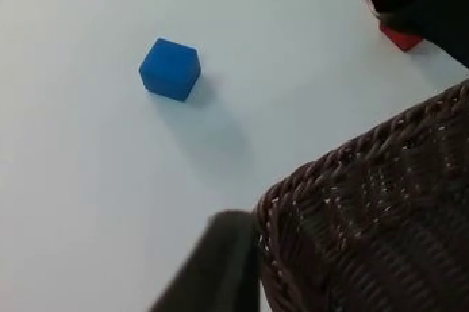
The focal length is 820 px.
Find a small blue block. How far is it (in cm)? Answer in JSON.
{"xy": [170, 68], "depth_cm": 54.6}
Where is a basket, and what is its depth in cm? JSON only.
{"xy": [403, 147], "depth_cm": 47.0}
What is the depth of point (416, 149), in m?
0.47
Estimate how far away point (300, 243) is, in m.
0.46
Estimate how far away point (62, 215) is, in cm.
51.4
